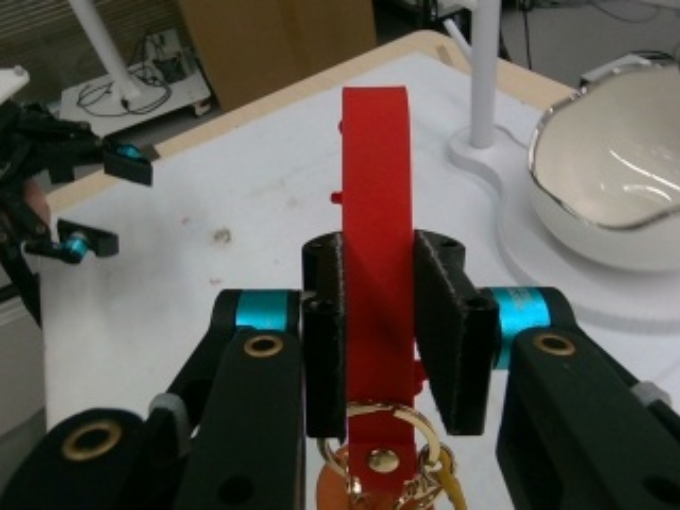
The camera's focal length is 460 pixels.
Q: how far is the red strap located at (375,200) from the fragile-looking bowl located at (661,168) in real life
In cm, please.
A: about 29.9 cm
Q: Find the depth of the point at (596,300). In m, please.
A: about 0.293 m
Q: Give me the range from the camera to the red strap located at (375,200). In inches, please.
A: about 4.2 in
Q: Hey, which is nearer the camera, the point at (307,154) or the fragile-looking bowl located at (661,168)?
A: the fragile-looking bowl located at (661,168)
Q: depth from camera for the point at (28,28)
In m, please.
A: about 2.115 m
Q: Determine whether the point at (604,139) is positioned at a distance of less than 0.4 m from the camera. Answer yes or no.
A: yes
